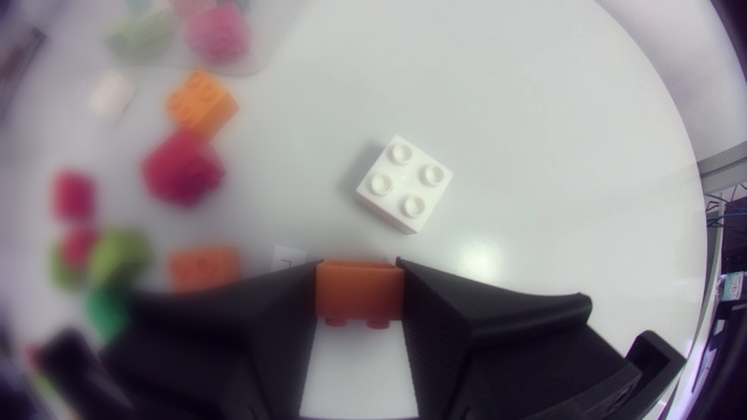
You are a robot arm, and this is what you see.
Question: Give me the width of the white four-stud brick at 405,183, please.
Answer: 1.2 inches

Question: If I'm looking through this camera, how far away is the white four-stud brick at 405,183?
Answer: 4.3 inches

